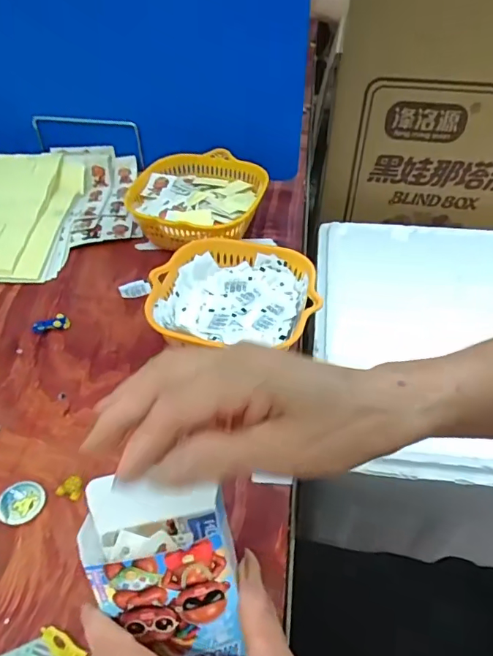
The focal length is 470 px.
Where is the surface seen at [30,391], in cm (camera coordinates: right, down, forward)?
(-19.0, 5.6, 41.3)

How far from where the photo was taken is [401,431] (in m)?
0.223

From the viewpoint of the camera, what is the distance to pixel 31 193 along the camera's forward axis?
1.896 feet

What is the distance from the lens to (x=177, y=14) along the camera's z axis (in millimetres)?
668

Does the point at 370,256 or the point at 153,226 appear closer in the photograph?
the point at 153,226

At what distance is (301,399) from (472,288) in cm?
62.9

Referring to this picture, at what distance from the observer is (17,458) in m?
0.368

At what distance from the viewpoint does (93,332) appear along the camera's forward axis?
46.3 cm

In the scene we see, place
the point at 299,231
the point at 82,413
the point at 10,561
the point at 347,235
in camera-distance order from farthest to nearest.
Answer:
the point at 347,235 > the point at 299,231 > the point at 82,413 > the point at 10,561

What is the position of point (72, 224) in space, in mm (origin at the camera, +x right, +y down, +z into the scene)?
(-210, -124, 567)

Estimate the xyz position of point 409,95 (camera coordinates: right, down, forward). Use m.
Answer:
(0.221, -0.315, 0.638)

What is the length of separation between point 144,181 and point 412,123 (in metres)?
0.387

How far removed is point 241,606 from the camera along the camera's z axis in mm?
229

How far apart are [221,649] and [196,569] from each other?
0.051 meters

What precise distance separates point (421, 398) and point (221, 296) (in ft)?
0.832

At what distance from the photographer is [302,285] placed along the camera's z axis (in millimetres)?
438

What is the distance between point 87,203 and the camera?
59.8 centimetres

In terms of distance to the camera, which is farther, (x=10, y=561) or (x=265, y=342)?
(x=265, y=342)

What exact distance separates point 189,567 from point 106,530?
4.8 cm

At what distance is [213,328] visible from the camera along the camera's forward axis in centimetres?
41.9

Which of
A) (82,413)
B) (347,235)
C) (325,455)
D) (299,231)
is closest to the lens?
(325,455)

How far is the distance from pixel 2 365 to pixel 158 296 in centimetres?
15.9

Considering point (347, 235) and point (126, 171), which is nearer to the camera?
point (126, 171)
